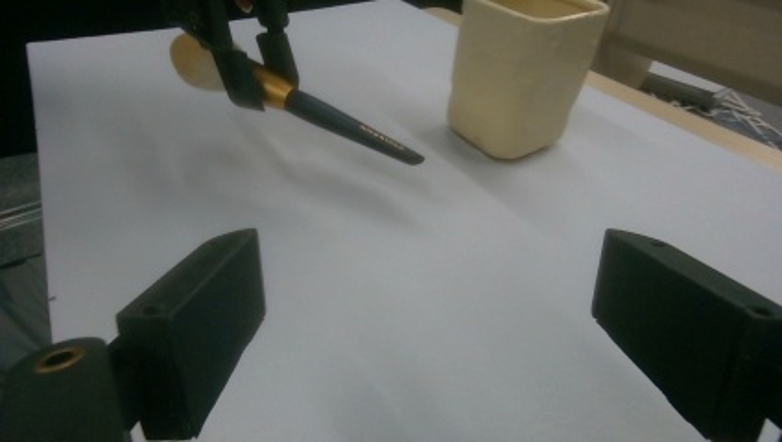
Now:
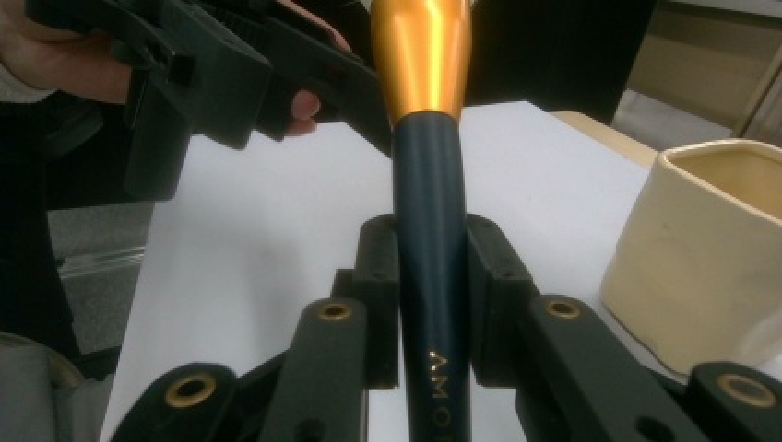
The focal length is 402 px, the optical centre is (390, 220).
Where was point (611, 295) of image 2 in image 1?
[453, 115]
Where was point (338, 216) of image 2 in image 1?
hidden
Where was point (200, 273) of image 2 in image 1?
[106, 143]
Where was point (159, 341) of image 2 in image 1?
[81, 190]
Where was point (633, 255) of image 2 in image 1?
[461, 74]
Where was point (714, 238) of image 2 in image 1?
[500, 40]
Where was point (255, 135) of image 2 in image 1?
[133, 37]
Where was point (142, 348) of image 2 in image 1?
[67, 196]
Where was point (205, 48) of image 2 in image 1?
moved
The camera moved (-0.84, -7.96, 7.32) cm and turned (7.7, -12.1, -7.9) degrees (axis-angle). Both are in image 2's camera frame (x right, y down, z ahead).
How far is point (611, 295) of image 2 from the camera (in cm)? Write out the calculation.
Same point in image 1: (453, 115)
Lens distortion: small
Corrected for the turn = (453, 115) rotated by (-7.7, 12.1, 7.9) degrees = (552, 182)
Parallax in y = 182 - 295 = -113 px
Pixels from centre = 182 - 220 = -38 px
Depth = (focal length * move down - pixels from centre * move ahead) / parallax = (402 * (-7.96) - (-38) * 7.32) / (-113) = (-3199.92 - (-278.16)) / (-113) = -2921.76 / (-113) = 25.9 cm
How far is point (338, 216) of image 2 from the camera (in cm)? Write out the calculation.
Same point in image 1: hidden, so can't triangulate
Depth ≈ 35.0 cm
